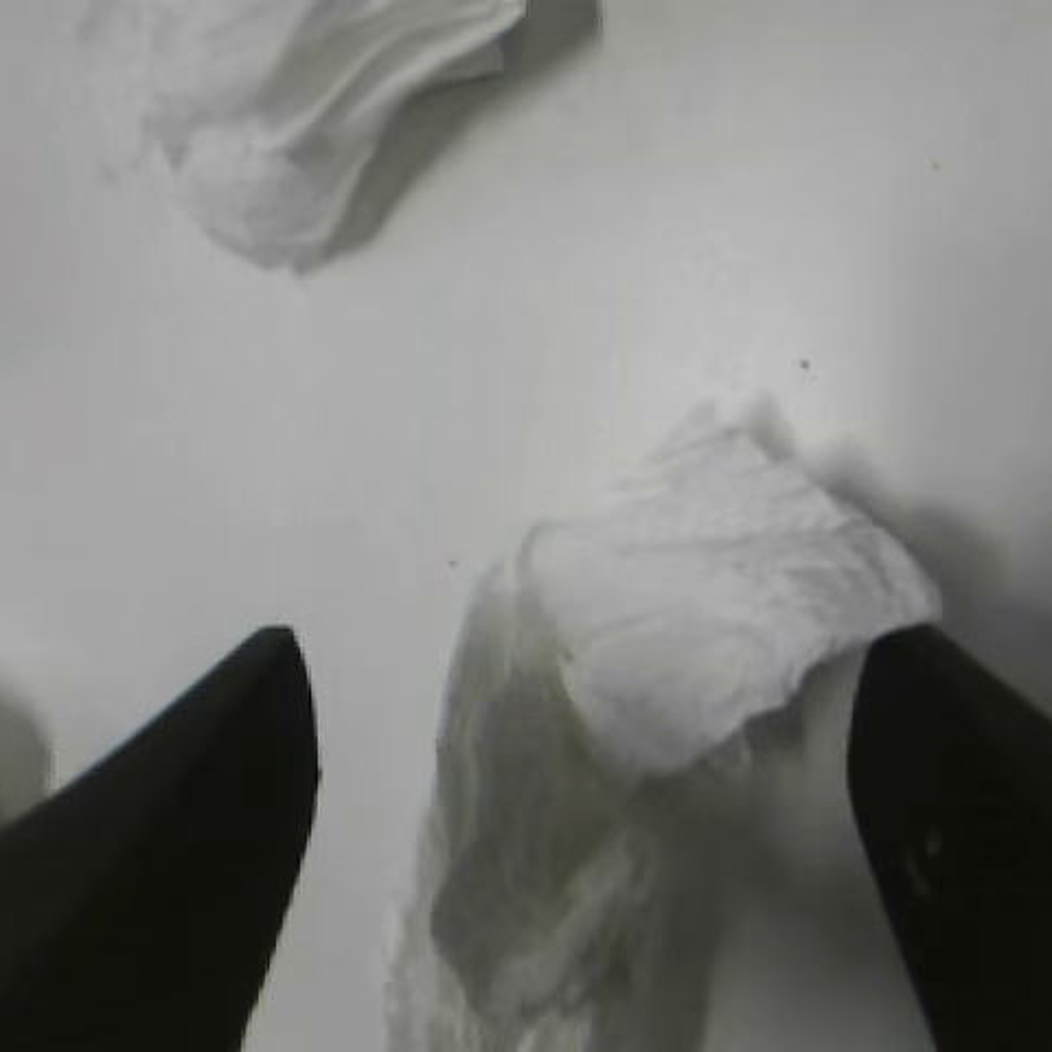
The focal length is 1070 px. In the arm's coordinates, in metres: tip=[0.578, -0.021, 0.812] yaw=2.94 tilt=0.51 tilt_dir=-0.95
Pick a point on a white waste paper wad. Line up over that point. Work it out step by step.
White waste paper wad: at (647, 623)
Where the gripper would land: (665, 650)
Offset right in the image ≈ -0.003 m
Offset up in the image ≈ 0.003 m
Image right, in the arm's axes = (cos(yaw), sin(yaw)) = (cos(2.94), sin(2.94)) = (-0.980, 0.200)
Image up, in the arm's axes = (-sin(yaw), cos(yaw)) = (-0.200, -0.980)
Move = offset right · image right + offset up · image up = -0.003 · (-0.980, 0.200) + 0.003 · (-0.200, -0.980) = (0.002, -0.004) m
New position = tip + move = (0.578, -0.021) + (0.002, -0.004) = (0.580, -0.025) m
Distance to move = √(0.002² + (-0.004)²) = 0.004 m
Already lined up (within 0.02 m)? 0.004 < 0.02, so yes
